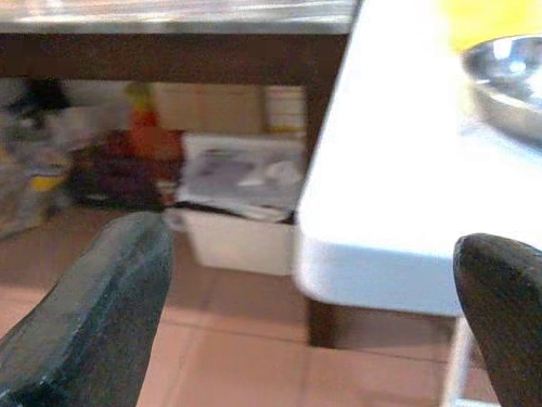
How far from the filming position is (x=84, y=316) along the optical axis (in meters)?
0.063

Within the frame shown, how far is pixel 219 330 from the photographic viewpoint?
1024 mm

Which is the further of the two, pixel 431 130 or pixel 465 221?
pixel 431 130

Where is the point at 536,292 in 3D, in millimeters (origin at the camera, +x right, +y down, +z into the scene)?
(44, 15, 71)

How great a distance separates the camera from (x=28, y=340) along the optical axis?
0.060 meters

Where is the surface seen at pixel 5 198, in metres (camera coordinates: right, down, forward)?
(-0.764, -0.015, 1.293)

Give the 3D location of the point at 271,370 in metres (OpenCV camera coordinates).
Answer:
(0.001, 0.356, 0.931)

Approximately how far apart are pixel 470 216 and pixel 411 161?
0.183 feet

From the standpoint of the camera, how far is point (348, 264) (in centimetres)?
20.0

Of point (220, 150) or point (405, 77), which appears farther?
point (220, 150)

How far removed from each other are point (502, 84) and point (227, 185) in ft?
2.596

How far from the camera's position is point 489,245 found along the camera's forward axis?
8.9 centimetres

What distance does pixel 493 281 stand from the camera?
0.276 feet

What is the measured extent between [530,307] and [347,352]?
0.938 m

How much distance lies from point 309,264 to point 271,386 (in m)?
0.769

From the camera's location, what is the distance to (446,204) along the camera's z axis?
0.675 ft

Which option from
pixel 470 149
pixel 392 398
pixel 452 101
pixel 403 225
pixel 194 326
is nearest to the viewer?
pixel 403 225

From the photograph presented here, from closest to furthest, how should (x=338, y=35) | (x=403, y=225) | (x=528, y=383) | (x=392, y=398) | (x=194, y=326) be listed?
(x=528, y=383) < (x=403, y=225) < (x=338, y=35) < (x=392, y=398) < (x=194, y=326)

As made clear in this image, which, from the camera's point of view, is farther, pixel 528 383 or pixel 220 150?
pixel 220 150

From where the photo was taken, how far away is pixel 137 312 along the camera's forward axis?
3.07 inches

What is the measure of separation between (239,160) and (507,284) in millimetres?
1068

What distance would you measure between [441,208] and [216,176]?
0.907 m

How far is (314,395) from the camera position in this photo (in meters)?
0.879
